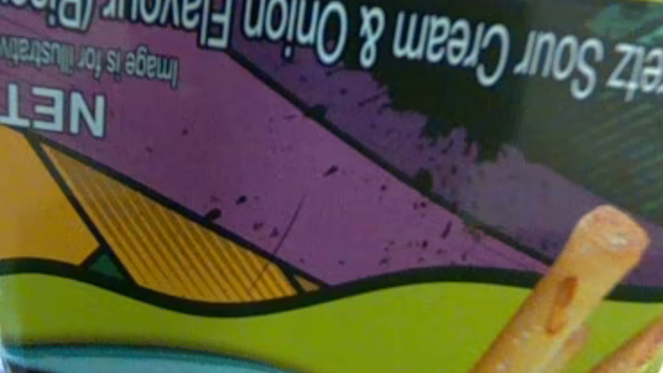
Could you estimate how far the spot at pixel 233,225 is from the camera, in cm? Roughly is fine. 5
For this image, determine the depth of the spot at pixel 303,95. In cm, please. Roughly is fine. 5
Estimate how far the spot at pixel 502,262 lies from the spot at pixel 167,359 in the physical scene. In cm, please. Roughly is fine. 3
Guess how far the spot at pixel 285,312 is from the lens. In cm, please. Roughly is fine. 5
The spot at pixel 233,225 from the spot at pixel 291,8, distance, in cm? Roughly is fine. 2
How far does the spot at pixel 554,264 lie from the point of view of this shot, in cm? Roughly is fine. 6
